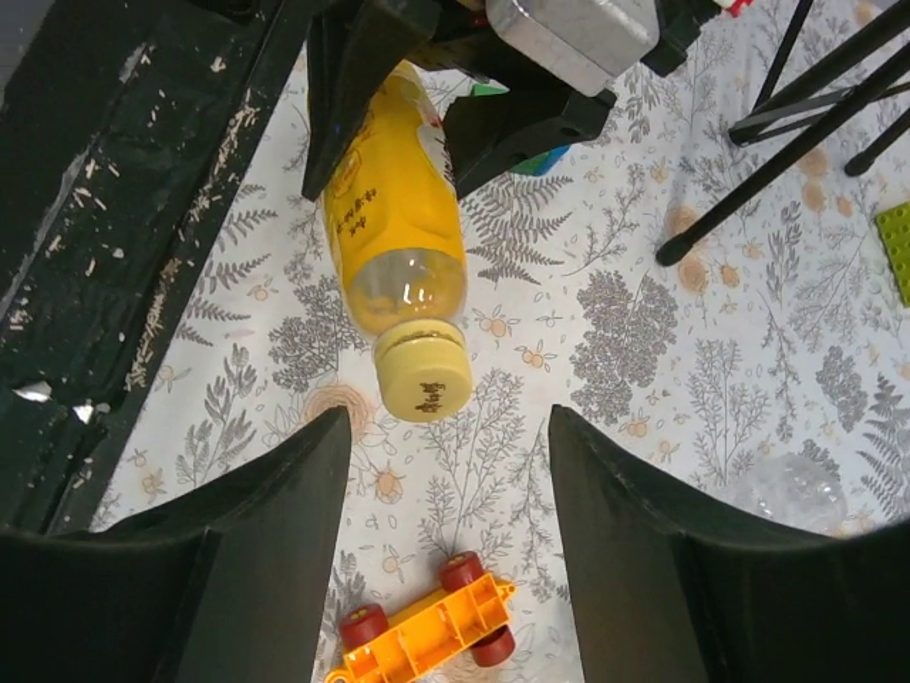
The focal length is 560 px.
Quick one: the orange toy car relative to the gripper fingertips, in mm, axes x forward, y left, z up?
183, -6, -141

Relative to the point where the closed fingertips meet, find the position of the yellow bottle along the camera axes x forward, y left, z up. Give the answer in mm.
48, 21, 61

